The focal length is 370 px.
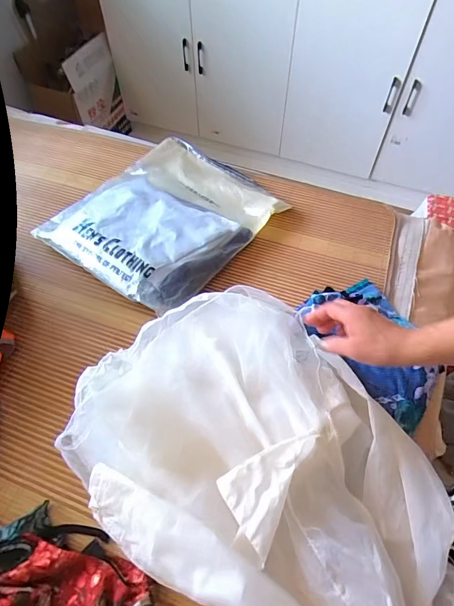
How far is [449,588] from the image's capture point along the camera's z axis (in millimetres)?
421

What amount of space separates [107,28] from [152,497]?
5.862 feet

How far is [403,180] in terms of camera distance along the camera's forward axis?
60.14 inches

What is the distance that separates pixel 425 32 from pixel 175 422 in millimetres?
1296

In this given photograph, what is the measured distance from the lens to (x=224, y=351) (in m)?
0.501

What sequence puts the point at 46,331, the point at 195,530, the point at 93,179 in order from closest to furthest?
the point at 195,530 → the point at 46,331 → the point at 93,179

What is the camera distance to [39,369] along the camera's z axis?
604 mm

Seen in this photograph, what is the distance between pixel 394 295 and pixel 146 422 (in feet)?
1.601

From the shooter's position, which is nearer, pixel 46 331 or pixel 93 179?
pixel 46 331

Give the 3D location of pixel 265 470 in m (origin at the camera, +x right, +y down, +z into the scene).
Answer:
(0.043, 0.189, 0.413)

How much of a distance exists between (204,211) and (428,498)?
0.617 m

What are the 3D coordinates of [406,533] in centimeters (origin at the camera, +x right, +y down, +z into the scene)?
(21.2, 27.2, 43.3)

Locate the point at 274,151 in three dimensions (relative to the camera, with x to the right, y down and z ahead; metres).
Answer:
(0.217, -0.690, 1.670)

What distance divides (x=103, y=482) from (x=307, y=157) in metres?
1.552

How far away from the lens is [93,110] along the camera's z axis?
1626mm

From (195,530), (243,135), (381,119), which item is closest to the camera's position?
(195,530)

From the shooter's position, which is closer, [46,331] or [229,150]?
[46,331]

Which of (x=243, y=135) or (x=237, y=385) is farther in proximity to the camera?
(x=243, y=135)

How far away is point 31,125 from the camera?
101.7 centimetres

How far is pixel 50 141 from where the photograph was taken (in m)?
0.976

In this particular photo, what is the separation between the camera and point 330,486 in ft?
1.435

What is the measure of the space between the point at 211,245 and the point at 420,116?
1.096 metres

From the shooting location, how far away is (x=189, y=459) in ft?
1.405
